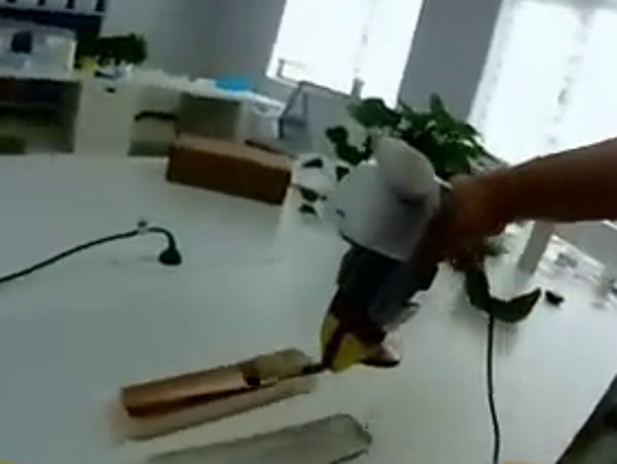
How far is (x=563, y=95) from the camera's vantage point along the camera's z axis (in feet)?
7.62

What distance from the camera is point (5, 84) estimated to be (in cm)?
397.5

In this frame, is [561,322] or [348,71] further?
[348,71]

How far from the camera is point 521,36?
249.0cm

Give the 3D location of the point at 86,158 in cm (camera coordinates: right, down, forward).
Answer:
(-56.9, -19.6, 108.9)

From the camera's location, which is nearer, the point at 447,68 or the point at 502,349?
the point at 502,349

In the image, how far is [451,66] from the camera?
2.86 m

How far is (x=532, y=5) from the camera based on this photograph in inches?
94.60

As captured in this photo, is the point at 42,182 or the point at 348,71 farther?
the point at 348,71

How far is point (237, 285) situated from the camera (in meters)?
0.71

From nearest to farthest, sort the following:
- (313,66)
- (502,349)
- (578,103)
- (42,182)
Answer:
(502,349), (42,182), (578,103), (313,66)

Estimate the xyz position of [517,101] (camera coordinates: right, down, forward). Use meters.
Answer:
(1.286, -0.807, 2.562)

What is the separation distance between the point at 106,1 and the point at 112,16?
0.854ft

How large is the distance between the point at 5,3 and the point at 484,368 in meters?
5.65

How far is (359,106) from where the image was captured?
1.15 meters

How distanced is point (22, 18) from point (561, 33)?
5.23 meters

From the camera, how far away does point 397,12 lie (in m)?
3.34

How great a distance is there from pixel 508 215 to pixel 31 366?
0.48 metres

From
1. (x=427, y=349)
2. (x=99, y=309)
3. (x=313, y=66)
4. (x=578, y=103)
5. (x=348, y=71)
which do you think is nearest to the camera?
(x=99, y=309)

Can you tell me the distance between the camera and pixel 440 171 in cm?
107.4

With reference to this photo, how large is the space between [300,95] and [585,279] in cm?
250.2

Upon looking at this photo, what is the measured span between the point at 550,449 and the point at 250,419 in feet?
1.35

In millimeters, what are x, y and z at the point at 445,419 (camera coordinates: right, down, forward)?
(177, 234, 536)
